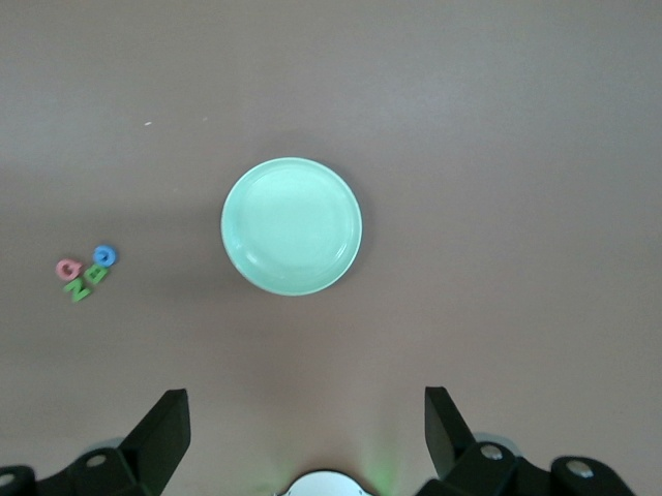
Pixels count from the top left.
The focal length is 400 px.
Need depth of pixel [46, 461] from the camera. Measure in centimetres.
about 70.5 cm

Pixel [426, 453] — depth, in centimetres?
about 68.3 cm

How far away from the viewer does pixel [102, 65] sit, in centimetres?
about 54.4 cm

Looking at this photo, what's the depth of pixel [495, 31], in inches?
about 20.6 in

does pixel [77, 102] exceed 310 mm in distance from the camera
yes

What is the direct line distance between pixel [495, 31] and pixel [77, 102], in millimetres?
about 581 mm

